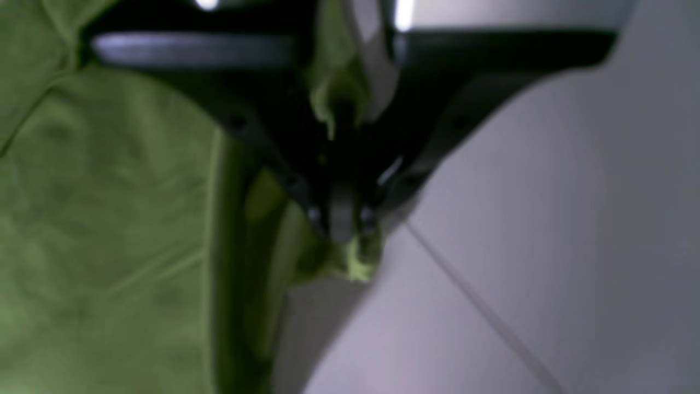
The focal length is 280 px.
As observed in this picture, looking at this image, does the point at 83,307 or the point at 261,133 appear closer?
the point at 261,133

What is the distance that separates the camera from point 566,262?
0.13 m

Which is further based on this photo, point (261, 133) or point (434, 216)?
point (434, 216)

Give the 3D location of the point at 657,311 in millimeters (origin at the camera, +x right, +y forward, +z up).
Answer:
(139, 129, -52)

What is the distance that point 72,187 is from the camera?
150mm

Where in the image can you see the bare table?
[547,247]

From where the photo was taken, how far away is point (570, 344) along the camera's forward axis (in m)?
0.13

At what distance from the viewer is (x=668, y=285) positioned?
12.8 centimetres

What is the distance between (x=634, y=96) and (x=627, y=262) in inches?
2.86

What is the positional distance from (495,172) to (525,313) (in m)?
0.07

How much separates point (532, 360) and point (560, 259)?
0.157 feet

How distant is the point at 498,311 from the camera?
0.14m

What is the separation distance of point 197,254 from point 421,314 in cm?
11.6

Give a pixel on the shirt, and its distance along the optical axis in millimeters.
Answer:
(110, 219), 149 millimeters

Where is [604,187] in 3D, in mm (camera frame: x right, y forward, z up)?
(111, 128, 4)

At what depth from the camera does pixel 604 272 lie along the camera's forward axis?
0.427 ft

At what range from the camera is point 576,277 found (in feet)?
0.43

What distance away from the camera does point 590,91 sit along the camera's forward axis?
0.418 ft
